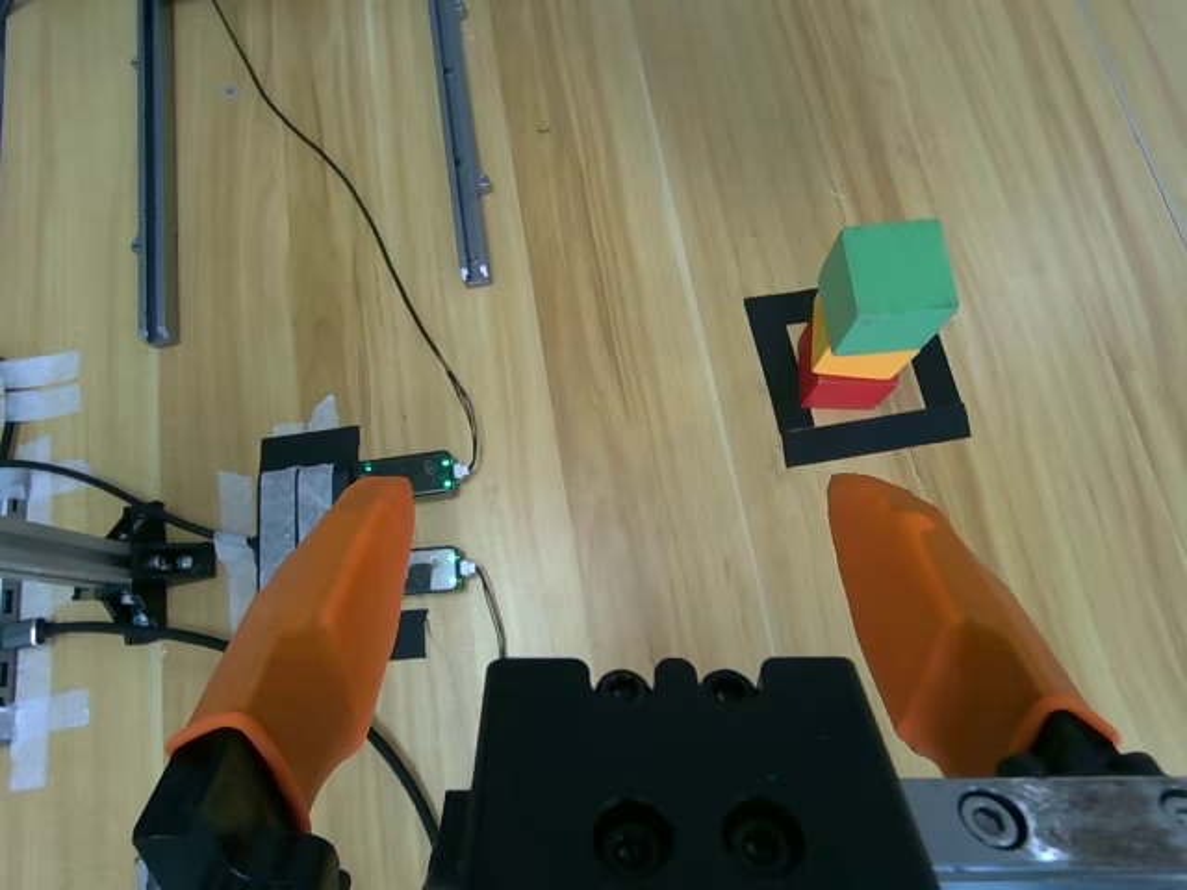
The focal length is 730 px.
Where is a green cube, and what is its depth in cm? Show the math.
Pixel: (887, 286)
Endpoints: (818, 295), (955, 280)
Span in the image = sqrt((955 - 818)^2 + (295 - 280)^2) = 138 px
Real span: about 5.9 cm
Depth = focal length * real span / span in the image = 730 * 5.9 / 138 = 31.2 cm
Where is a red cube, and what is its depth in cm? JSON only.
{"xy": [835, 394], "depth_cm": 37.8}
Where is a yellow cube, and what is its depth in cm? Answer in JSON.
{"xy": [880, 366], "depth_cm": 34.2}
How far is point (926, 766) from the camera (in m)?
0.344
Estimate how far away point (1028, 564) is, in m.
0.372
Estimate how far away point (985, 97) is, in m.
0.446
